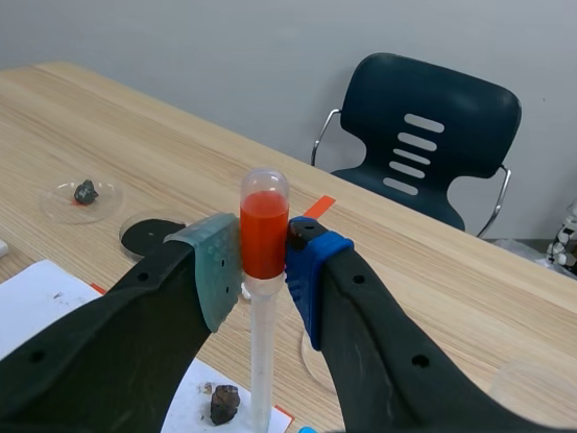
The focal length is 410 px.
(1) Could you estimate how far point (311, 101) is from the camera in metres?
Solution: 1.239
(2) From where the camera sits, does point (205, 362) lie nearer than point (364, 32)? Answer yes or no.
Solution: yes
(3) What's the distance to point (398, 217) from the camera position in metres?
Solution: 0.592
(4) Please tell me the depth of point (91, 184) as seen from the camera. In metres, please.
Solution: 0.505
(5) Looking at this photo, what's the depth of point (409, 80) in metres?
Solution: 1.062
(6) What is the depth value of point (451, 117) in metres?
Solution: 1.050
